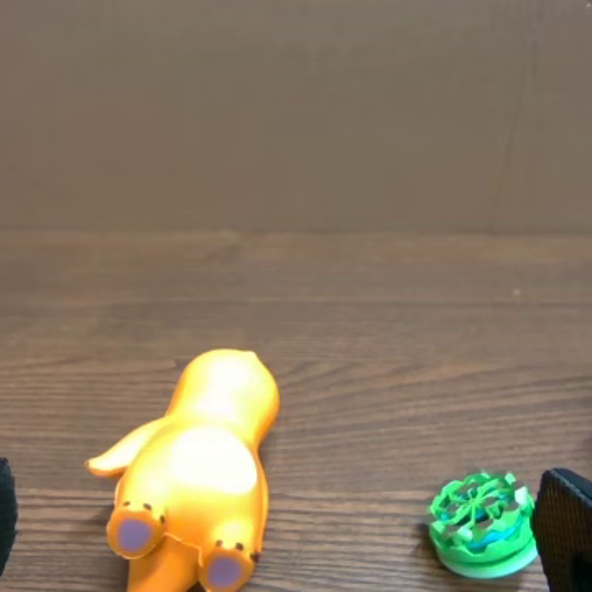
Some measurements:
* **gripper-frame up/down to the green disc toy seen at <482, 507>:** Down 12.4 cm.
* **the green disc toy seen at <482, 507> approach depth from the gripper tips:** 10.9 cm.
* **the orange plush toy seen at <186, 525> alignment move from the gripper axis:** Left 3.6 cm, down 10.0 cm.
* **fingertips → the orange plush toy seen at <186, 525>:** 13.2 cm.
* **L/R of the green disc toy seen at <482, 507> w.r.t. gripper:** Right.
